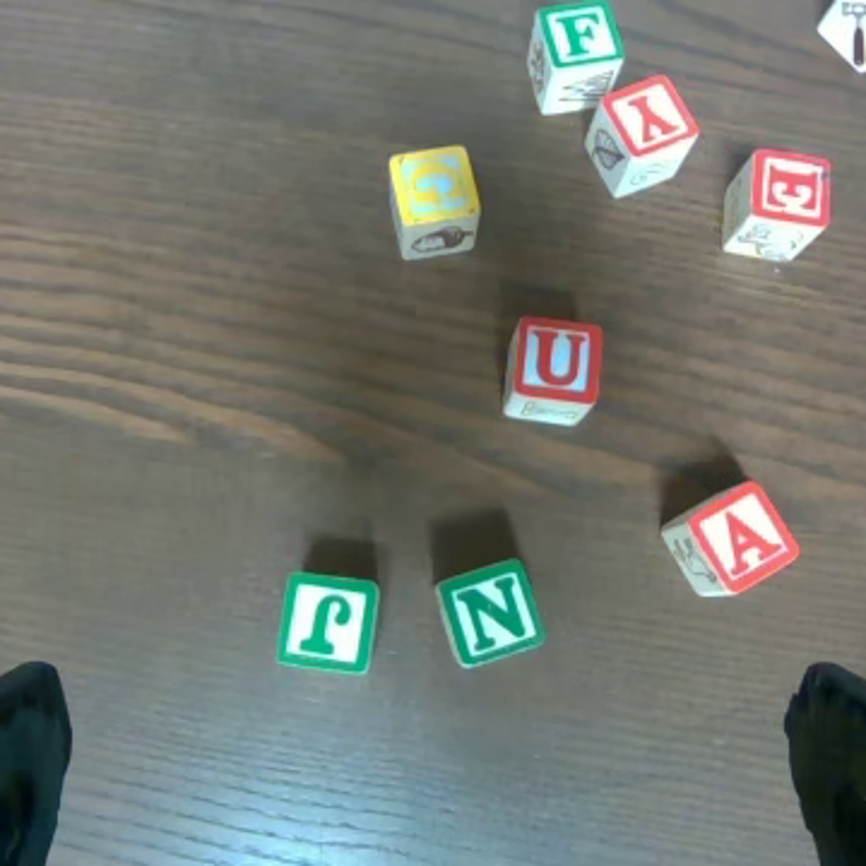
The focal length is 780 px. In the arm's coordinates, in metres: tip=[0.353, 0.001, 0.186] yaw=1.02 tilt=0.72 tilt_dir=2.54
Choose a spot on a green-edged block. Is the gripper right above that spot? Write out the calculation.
Green-edged block: pixel (494, 624)
Where the gripper would land: (395, 668)
Gap right in the image ≈ 0.032 m
Gap up in the image ≈ 0.015 m
Image right, in the arm's axes = (cos(yaw), sin(yaw)) = (cos(1.02), sin(1.02)) = (0.523, 0.852)
Image up, in the arm's axes = (-sin(yaw), cos(yaw)) = (-0.852, 0.523)
Move = gap right * image right + gap up * image up = 0.032 * (0.523, 0.852) + 0.015 * (-0.852, 0.523) = (0.004, 0.035) m
Goal = tip + move = (0.353, 0.001) + (0.004, 0.035) = (0.357, 0.036) m
Length of the move = sqrt(0.004^2 + 0.035^2) = 0.035 m
Lined up (within 0.02 m)? 0.035 >= 0.02, so no
